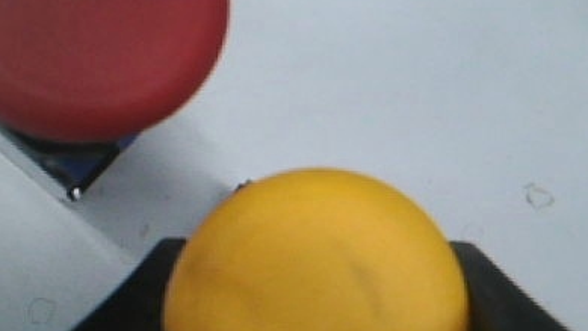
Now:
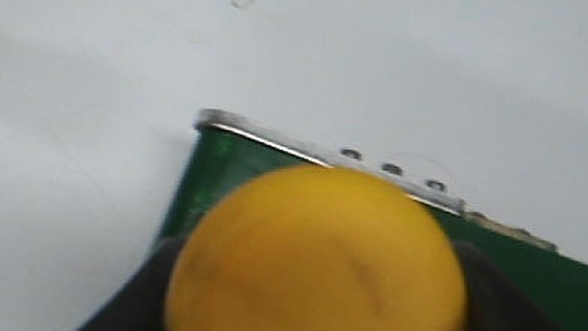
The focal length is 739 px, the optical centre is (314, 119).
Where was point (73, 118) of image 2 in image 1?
hidden
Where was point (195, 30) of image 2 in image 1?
[480, 226]
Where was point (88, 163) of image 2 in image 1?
out of view
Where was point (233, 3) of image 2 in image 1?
[534, 200]
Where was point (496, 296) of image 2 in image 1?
on the gripper
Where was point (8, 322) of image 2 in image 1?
out of view
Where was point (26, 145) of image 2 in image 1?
out of view
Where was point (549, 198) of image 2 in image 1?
out of view
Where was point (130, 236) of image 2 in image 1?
out of view
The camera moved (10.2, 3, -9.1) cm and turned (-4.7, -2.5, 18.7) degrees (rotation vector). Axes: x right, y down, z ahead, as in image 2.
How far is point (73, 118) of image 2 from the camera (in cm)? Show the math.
In image 1: hidden, so can't triangulate
Estimated depth ~ 26.7 cm
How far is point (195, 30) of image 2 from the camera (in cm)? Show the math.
In image 1: (480, 226)
Lens distortion: small
Without the rotation = (480, 226) rotated by (4.7, 2.5, -18.7) degrees = (529, 102)
Disparity in x = 529 - 195 = 334 px
Pixels from centre = 529 - 314 = 215 px
Depth = (focal length * move right - pixels from centre * move ahead) / disparity = (739 * 10.2 - 215 * (-9.1)) / 334 = (7537.8 - (-1956.5)) / 334 = 9494.3 / 334 = 28.4 cm
